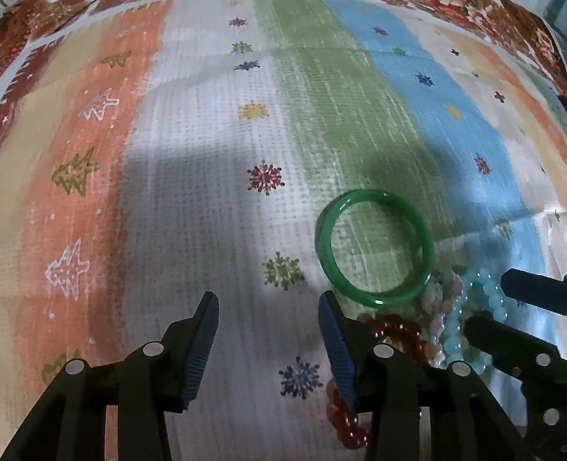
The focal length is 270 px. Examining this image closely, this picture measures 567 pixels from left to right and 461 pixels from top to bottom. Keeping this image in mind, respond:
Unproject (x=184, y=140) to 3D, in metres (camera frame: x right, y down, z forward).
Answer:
(-0.066, -0.061, 0.169)

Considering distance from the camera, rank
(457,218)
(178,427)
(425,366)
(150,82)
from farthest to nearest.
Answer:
(150,82), (457,218), (178,427), (425,366)

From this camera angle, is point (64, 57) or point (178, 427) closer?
point (178, 427)

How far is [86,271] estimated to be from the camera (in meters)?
0.128

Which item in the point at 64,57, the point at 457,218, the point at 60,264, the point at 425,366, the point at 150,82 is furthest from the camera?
the point at 64,57

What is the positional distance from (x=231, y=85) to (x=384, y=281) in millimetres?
184

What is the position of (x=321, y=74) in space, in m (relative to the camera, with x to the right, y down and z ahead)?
(0.035, -0.139, 0.214)

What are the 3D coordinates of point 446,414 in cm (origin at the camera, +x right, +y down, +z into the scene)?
(4.5, 5.0, 5.2)

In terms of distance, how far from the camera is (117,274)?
0.130m

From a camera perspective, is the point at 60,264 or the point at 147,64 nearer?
the point at 60,264

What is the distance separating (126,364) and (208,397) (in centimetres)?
6.5

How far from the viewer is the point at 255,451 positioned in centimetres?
10.3

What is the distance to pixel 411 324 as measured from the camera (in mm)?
140

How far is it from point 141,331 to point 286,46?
27.3 cm

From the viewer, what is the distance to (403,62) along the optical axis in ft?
0.812

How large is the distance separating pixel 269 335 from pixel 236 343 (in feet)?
0.056

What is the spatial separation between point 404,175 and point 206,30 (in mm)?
255

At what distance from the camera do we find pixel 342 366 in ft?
0.263

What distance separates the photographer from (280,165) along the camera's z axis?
0.170 meters

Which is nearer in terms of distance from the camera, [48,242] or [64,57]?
[48,242]

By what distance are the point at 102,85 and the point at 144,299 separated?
20.8 centimetres

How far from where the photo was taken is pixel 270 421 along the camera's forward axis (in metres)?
0.112

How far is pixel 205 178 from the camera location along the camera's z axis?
0.525ft
